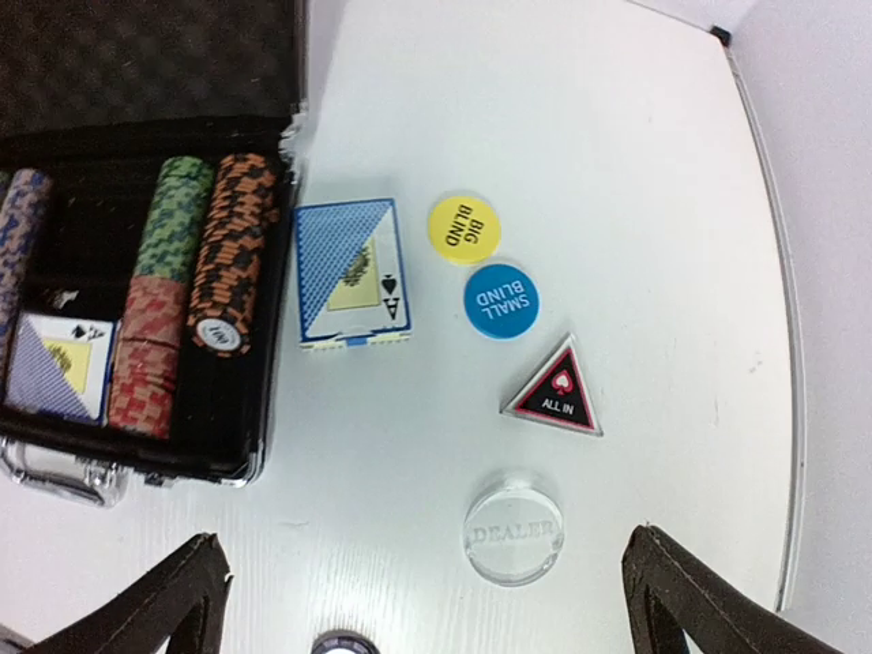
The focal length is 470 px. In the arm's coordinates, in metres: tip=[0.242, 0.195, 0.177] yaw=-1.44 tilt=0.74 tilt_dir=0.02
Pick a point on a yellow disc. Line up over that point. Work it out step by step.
Yellow disc: pixel (465, 224)
Where the gripper would land: (394, 496)
Gap right in the picture ≈ 0.048 m
Gap up in the picture ≈ 0.175 m
Picture right, in the arm's axes = (cos(yaw), sin(yaw)) = (cos(-1.44), sin(-1.44)) = (0.130, -0.991)
Picture up, in the arm's axes = (-sin(yaw), cos(yaw)) = (0.991, 0.130)
Move = gap right × picture right + gap up × picture up = 0.048 × (0.130, -0.991) + 0.175 × (0.991, 0.130) = (0.180, -0.025) m
Target = tip + move = (0.242, 0.195) + (0.180, -0.025) = (0.422, 0.170) m
Distance to move = √(0.180² + (-0.025)²) = 0.182 m
Lined up before the move (within 0.02 m)? 0.182 ≥ 0.02, so no
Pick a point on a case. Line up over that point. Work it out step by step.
Case: pixel (116, 87)
Where the gripper would land: (394, 496)
Gap right in the picture ≈ -0.201 m
Gap up in the picture ≈ 0.256 m
Picture right, in the arm's axes = (cos(yaw), sin(yaw)) = (cos(-1.44), sin(-1.44)) = (0.130, -0.991)
Picture up, in the arm's axes = (-sin(yaw), cos(yaw)) = (0.991, 0.130)
Move = gap right × picture right + gap up × picture up = -0.201 × (0.130, -0.991) + 0.256 × (0.991, 0.130) = (0.228, 0.232) m
Target = tip + move = (0.242, 0.195) + (0.228, 0.232) = (0.470, 0.427) m
Distance to move = √(0.228² + 0.232²) = 0.325 m
Lined up before the move (within 0.02 m)? 0.325 ≥ 0.02, so no
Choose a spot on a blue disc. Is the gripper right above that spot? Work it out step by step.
Blue disc: pixel (500, 299)
Where the gripper would land: (394, 496)
Gap right in the picture ≈ 0.070 m
Gap up in the picture ≈ 0.122 m
Picture right, in the arm's axes = (cos(yaw), sin(yaw)) = (cos(-1.44), sin(-1.44)) = (0.130, -0.991)
Picture up, in the arm's axes = (-sin(yaw), cos(yaw)) = (0.991, 0.130)
Move = gap right × picture right + gap up × picture up = 0.070 × (0.130, -0.991) + 0.122 × (0.991, 0.130) = (0.130, -0.054) m
Target = tip + move = (0.242, 0.195) + (0.130, -0.054) = (0.372, 0.141) m
Distance to move = √(0.130² + (-0.054)²) = 0.141 m
Lined up (within 0.02 m)? 0.141 ≥ 0.02, so no
